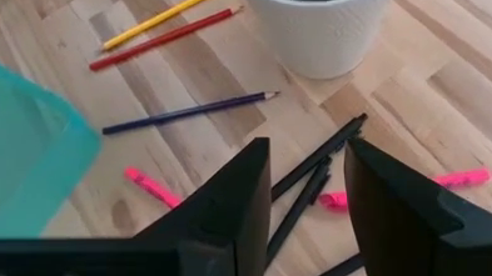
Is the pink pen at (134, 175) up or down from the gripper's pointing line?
You'd move down.
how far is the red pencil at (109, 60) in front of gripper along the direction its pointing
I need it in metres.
That'd be 0.312 m.
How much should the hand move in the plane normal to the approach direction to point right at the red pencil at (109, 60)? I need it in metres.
Go 0.185 m left and 0.071 m down.
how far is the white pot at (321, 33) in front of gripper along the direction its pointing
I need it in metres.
That'd be 0.189 m.
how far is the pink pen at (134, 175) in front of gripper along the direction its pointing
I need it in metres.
That'd be 0.216 m.
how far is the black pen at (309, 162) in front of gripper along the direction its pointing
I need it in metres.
That'd be 0.206 m.
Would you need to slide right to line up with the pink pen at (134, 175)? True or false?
False
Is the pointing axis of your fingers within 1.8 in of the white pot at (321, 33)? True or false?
True
